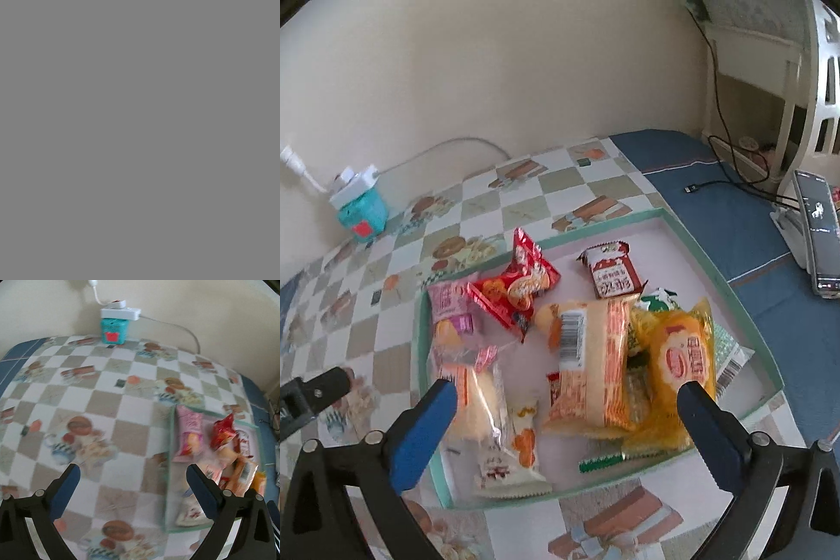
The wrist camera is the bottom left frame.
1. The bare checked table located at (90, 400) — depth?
Approx. 258 mm.
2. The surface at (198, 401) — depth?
Approx. 300 mm.
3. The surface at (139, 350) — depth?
Approx. 368 mm.
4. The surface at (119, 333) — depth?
Approx. 333 mm.
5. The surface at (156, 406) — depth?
Approx. 274 mm.
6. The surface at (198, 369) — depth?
Approx. 367 mm.
